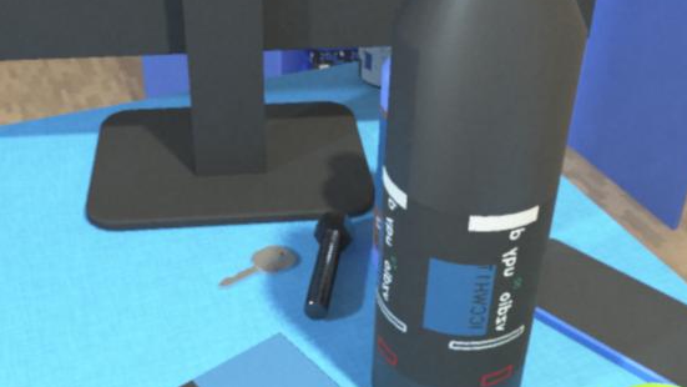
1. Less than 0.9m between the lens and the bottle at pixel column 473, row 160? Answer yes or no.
yes
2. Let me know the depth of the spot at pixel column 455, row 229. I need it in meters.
0.427m
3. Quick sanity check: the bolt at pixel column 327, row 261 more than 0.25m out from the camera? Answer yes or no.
yes
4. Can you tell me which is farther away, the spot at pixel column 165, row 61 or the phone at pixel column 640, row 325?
the spot at pixel column 165, row 61
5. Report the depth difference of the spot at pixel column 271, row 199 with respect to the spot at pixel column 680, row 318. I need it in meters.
0.095m
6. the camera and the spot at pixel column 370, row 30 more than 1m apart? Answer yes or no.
no
